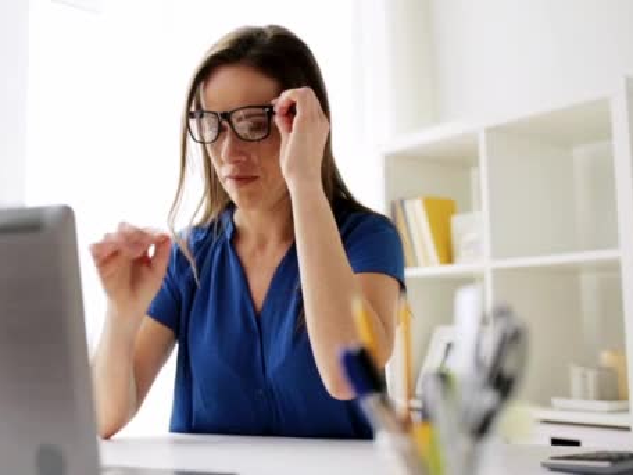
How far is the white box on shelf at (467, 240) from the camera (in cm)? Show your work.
Edges: (466, 211), (469, 262)
Physical size across the view ≈ 17.0 cm
Size in the image = sqrt((469 - 466)^2 + (262 - 211)^2) = 51 px
Focal length ≈ 800 px
Depth = focal length * physical size / size in the image = 800 * 17.0 / 51 = 266.7 cm
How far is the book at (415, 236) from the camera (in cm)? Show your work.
Edges: (410, 198), (424, 266)
Physical size across the view ≈ 24.6 cm
Size in the image = sqrt((424 - 410)^2 + (266 - 198)^2) = 69 px
Depth = focal length * physical size / size in the image = 800 * 24.6 / 69 = 285.2 cm
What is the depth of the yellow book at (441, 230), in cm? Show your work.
Edges: (438, 196), (438, 263)
Physical size across the view ≈ 23.4 cm
Size in the image = 263 - 196 = 67 px
Depth = focal length * physical size / size in the image = 800 * 23.4 / 67 = 279.4 cm
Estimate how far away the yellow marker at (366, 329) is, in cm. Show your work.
Edges: (361, 297), (380, 370)
Physical size across the view ≈ 4.3 cm
Size in the image = sqrt((380 - 361)^2 + (370 - 297)^2) = 75 px
Depth = focal length * physical size / size in the image = 800 * 4.3 / 75 = 45.9 cm
